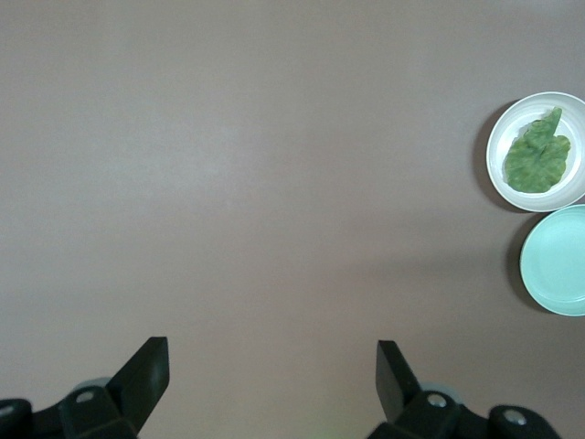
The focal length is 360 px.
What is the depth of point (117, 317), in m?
0.671
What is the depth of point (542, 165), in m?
0.603
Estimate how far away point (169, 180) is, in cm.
63.7
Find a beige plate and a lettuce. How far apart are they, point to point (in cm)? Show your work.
Beige plate: at (501, 145), depth ≈ 61.0 cm
Lettuce: at (539, 155), depth ≈ 59.9 cm
Difference across the image ≈ 6.3 cm
Depth difference = 61.0 - 59.9 = 1.1 cm
Distance = √(difference across the image² + depth difference²) = √(6.3² + 1.1²) = 6.4 cm
